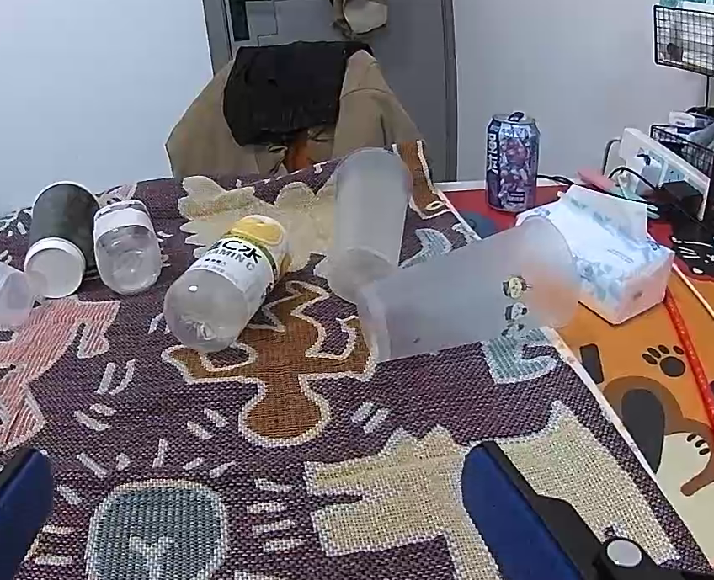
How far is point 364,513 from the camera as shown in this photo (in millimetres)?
260

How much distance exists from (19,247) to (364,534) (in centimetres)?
54.5

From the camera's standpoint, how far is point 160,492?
0.269 m

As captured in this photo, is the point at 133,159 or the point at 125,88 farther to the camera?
the point at 133,159

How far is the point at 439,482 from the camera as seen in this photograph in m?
0.276

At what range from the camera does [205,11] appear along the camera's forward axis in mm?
1558

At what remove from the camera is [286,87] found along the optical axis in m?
1.053

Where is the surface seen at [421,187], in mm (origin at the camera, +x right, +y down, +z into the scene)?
(84, -128, 643)

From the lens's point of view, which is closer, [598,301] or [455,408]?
[455,408]

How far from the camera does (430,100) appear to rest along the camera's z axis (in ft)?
6.250

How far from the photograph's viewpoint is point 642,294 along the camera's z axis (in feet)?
1.362

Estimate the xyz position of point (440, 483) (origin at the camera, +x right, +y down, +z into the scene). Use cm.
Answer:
(5.0, 10.8, 27.6)

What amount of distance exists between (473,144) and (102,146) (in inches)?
54.71

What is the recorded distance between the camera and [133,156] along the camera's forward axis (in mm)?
1758

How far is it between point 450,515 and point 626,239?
29.3 centimetres

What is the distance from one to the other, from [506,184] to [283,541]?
0.491m

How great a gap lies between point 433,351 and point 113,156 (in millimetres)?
1744

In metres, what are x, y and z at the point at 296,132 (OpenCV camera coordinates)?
(-0.124, -0.344, 1.089)

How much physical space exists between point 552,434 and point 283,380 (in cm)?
18.9

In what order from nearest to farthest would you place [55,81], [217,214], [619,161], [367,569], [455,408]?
[367,569], [455,408], [217,214], [619,161], [55,81]

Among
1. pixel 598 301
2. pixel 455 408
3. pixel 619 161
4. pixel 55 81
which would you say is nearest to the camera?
pixel 455 408

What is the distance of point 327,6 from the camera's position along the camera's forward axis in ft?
5.400

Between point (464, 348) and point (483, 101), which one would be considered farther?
point (483, 101)
